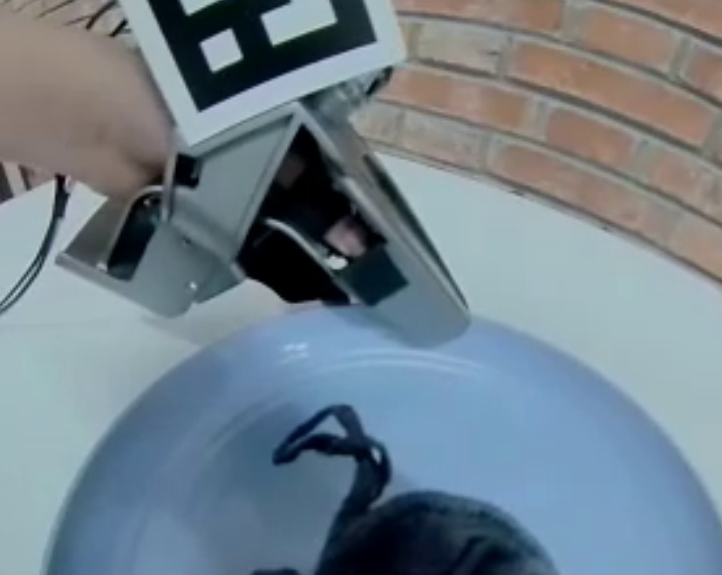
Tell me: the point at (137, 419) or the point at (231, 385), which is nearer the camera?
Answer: the point at (137, 419)
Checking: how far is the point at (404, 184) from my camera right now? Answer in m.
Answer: 0.493 m
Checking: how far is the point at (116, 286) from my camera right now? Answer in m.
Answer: 0.160 m
